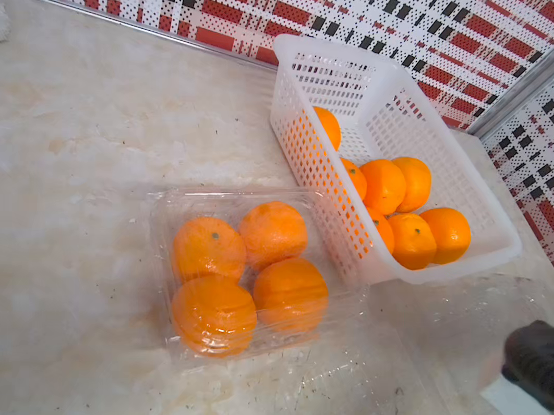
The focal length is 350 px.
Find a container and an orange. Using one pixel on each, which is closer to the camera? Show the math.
Container: pixel (178, 206), depth ≈ 39.6 cm
Orange: pixel (212, 310), depth ≈ 27.2 cm
Depths: 27.2 < 39.6
Closer to the camera: orange
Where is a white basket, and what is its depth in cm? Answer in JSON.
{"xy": [337, 77], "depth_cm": 54.5}
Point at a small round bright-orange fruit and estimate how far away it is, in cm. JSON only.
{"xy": [289, 290], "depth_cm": 33.6}
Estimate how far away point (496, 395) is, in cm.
19.4
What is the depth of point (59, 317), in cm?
29.4
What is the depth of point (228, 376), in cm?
32.8
